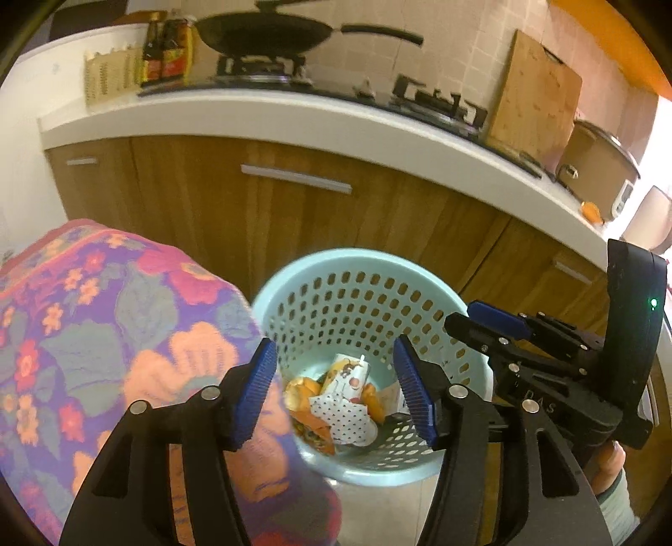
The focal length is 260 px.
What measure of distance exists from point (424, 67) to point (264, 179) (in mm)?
680

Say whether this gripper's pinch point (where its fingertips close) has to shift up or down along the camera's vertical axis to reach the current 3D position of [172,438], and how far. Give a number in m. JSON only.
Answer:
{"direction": "down", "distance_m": 0.017}

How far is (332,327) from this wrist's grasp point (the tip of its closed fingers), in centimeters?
28.5

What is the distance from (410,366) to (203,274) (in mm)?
194

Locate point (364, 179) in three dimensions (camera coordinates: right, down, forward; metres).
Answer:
(0.035, -0.122, 0.300)

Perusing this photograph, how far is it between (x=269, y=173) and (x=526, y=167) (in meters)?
0.384

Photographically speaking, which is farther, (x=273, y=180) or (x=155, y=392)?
(x=273, y=180)

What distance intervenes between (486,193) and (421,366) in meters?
0.269

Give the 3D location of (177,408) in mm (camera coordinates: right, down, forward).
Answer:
(-54, 45, 68)

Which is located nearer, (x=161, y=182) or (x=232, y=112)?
(x=232, y=112)

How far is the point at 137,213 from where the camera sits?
381mm

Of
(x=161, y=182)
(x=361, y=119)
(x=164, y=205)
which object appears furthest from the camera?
(x=164, y=205)

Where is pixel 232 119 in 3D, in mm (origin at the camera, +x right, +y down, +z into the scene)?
(-123, -188, 245)

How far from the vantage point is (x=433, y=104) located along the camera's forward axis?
1.351 ft

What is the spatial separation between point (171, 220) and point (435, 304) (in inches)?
17.90

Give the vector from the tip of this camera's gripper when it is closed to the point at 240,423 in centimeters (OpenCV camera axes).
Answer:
(-3.0, 1.1, -6.3)

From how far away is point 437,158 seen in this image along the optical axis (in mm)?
250

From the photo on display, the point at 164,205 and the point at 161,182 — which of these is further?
the point at 164,205

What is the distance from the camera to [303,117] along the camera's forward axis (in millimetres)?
241

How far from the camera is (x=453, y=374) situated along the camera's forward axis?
0.295 metres

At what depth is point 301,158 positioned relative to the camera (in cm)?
28.9

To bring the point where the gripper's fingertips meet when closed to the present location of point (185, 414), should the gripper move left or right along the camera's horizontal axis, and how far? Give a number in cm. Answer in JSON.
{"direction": "left", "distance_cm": 4.6}

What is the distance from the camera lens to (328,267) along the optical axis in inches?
12.52

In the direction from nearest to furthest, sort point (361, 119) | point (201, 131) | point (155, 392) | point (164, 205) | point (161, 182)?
point (155, 392) → point (361, 119) → point (201, 131) → point (161, 182) → point (164, 205)

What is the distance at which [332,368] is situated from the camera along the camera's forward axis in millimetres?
399

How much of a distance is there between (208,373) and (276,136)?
25.3 centimetres

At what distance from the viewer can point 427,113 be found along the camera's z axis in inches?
14.74
